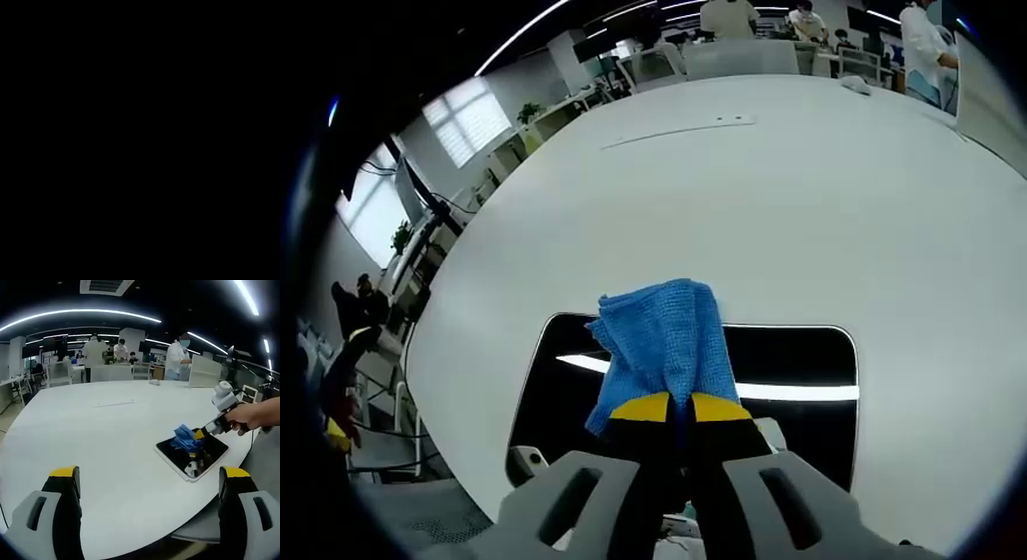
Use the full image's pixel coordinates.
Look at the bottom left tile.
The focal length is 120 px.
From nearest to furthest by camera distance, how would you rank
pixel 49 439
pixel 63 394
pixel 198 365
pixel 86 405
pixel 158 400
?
pixel 49 439
pixel 86 405
pixel 158 400
pixel 63 394
pixel 198 365

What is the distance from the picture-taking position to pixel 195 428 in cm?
48.3

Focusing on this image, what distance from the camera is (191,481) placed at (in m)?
0.26

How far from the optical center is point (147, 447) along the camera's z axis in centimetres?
37.8

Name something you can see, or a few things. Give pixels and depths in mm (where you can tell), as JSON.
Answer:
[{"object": "white worktop", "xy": [102, 431], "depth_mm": 450}, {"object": "blue cleaning cloth", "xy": [185, 439], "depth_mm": 378}, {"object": "mirror", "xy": [201, 458]}]

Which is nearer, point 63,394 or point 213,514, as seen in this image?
point 213,514

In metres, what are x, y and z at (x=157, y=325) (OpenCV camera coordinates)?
(0.642, -3.751, 3.809)

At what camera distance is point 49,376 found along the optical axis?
1531mm

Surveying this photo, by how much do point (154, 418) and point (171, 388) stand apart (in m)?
0.70

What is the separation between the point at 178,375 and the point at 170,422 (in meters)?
1.48

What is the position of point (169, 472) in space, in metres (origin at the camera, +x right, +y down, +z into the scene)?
(0.072, 0.134, 0.289)

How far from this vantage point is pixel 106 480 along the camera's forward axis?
10.37 inches

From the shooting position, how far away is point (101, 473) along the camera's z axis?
279 mm

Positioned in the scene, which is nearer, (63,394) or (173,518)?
(173,518)

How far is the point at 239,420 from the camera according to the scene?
0.821ft

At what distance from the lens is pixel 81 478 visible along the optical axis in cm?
25.9

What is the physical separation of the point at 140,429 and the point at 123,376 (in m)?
1.00

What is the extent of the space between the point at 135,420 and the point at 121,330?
544.2 cm
